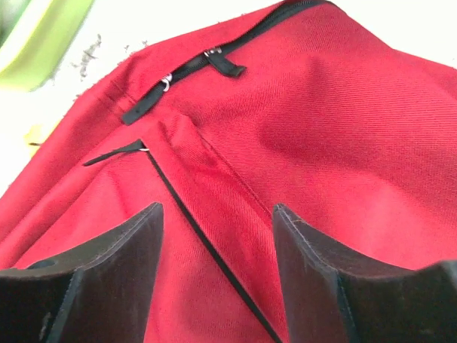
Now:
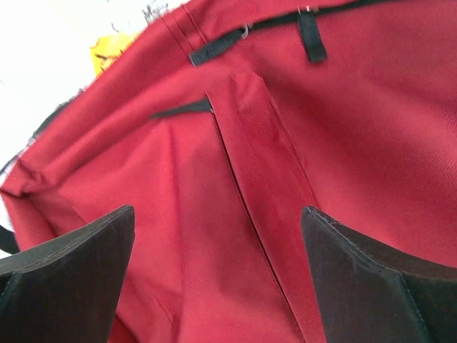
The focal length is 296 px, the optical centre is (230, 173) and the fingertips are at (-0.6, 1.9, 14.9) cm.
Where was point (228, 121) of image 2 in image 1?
[167, 160]
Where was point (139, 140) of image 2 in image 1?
[86, 200]
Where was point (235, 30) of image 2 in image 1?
[157, 85]
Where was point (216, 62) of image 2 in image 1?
[145, 116]
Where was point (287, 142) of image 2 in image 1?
[228, 169]
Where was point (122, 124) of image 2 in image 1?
[66, 194]
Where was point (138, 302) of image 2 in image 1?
out of view
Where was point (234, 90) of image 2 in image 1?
[165, 131]
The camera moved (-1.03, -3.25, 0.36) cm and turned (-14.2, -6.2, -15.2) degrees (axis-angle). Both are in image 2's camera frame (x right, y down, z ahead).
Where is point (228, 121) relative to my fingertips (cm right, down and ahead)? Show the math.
In image 1: (167, 160)
Lens distortion: small
With the camera's turn undone = (167, 160) rotated by (14.2, 6.2, 15.2) degrees = (213, 73)
Shift in y = 73 - 121 = -48 px
Pixels from centre = 73 - 173 = -100 px
Depth = (focal length * move down - pixels from centre * move ahead) / shift = (296 * (-3.25) - (-100) * 0.36) / (-48) = (-962 - (-36)) / (-48) = -926 / (-48) = 19.3 cm
Right of the camera = (x - centre x) * depth / focal length = (228 - 230) * 19.3 / 296 = -0.1 cm
Down from the camera = (y - centre y) * depth / focal length = (121 - 173) * 19.3 / 296 = -3.4 cm
From the fingertips = (right, down, depth) - fingertips = (-0.1, -3.4, 19.3) - (-0.6, 1.9, 14.9) = (0.5, -5.3, 4.4) cm
Between the fingers? no
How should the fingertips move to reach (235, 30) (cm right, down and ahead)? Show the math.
In image 1: (157, 85)
Lens distortion: small
With the camera's turn undone = (157, 85) rotated by (14.2, 6.2, 15.2) degrees = (222, -14)
Shift in y = -14 - 30 = -44 px
Pixels from centre = -14 - 173 = -187 px
Depth = (focal length * move down - pixels from centre * move ahead) / shift = (296 * (-3.25) - (-187) * 0.36) / (-44) = (-962 - (-67.32)) / (-44) = -894.68 / (-44) = 20.3 cm
Right of the camera = (x - centre x) * depth / focal length = (235 - 230) * 20.3 / 296 = 0.3 cm
Down from the camera = (y - centre y) * depth / focal length = (30 - 173) * 20.3 / 296 = -9.8 cm
From the fingertips = (right, down, depth) - fingertips = (0.3, -9.8, 20.3) - (-0.6, 1.9, 14.9) = (0.9, -11.7, 5.4) cm
Between the fingers? no
